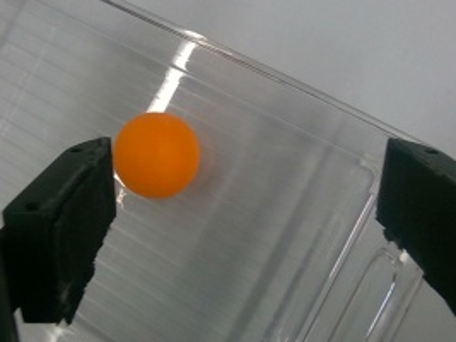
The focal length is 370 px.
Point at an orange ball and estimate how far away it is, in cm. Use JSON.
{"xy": [156, 153], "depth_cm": 16.5}
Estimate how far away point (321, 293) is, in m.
0.18
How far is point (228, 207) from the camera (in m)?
0.20
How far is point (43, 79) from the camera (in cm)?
21.8
